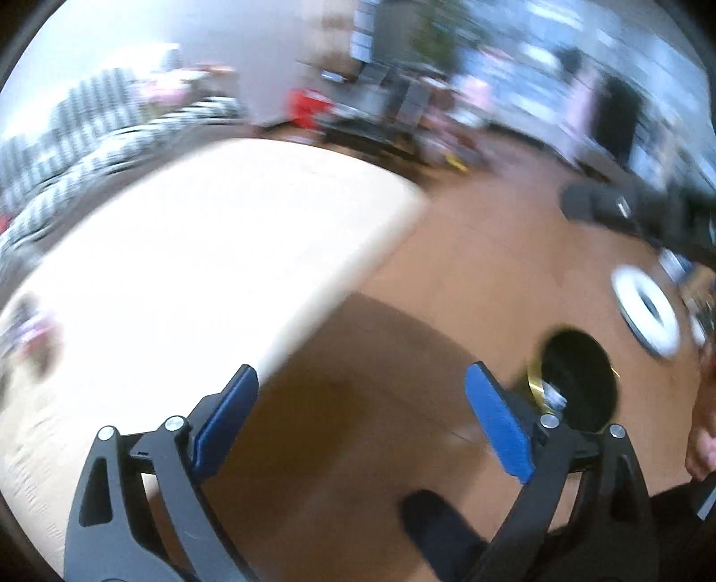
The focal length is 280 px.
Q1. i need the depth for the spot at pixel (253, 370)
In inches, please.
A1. It's about 4 in away.

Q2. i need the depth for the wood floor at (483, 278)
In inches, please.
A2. It's about 35 in away.

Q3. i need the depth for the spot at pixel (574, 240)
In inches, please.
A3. It's about 44 in away.

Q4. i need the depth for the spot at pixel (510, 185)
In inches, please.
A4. It's about 57 in away.

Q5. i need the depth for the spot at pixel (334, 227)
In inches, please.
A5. It's about 12 in away.

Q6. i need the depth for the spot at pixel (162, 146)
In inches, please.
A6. It's about 27 in away.

